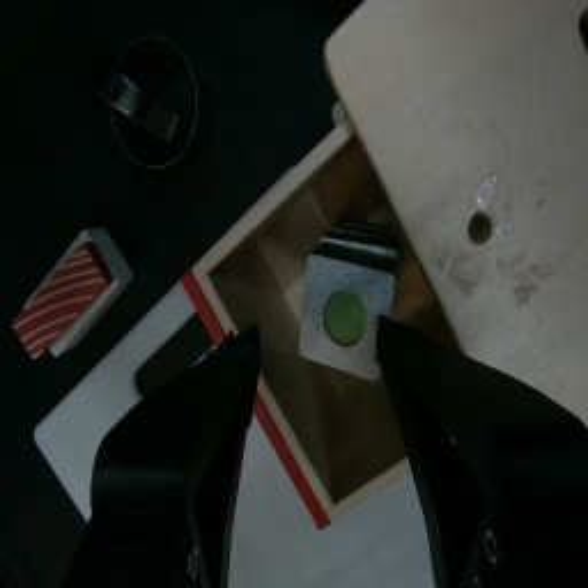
- the spot at x=143, y=37 further than 10 centimeters from cam
Yes or no?
- Yes.
- Find the distance between the spot at x=143, y=37 and the spot at x=111, y=145.
- Estimated: 6.5 centimeters.
- Of the spot at x=90, y=205 and the spot at x=370, y=322, which sits deeper in the scene?
- The spot at x=90, y=205, it's more distant.
- Nearer to camera: the spot at x=58, y=437, or the spot at x=111, y=145?
- It's the spot at x=111, y=145.
- What is the distance between the spot at x=90, y=205 and the spot at x=370, y=322, measured point to point?
- Approximately 22.0 centimeters.
- What's the spatial distance between the spot at x=58, y=437 and the spot at x=382, y=350?
- That's roughly 28.7 centimeters.
- depth of the spot at x=334, y=347
- Approximately 16.4 centimeters.
- The spot at x=382, y=350 closer than 8 centimeters to the lens? Yes or no?
- No.
